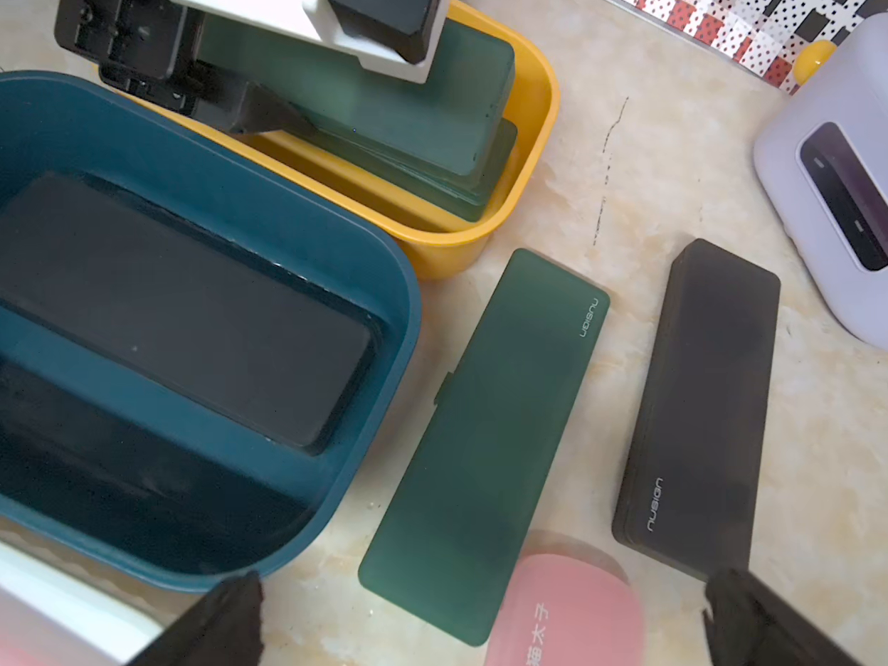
**Question:** Say the depth of the black case seen at (691, 478).
**Answer:** 272 millimetres from the camera.

**Question:** Say the depth of the green case seen at (444, 549).
**Answer:** 236 millimetres from the camera.

**Question:** Determine the length of the green case seen at (444, 549).
**Answer:** 197 millimetres, roughly.

**Question:** How wide is the black case seen at (691, 478), for grasping purposes?
**Answer:** Close to 75 millimetres.

**Question:** What would you say the width of the green case seen at (444, 549) is?
**Answer:** My estimate is 68 millimetres.

**Question:** Okay, and how long is the black case seen at (691, 478)?
**Answer:** close to 198 millimetres

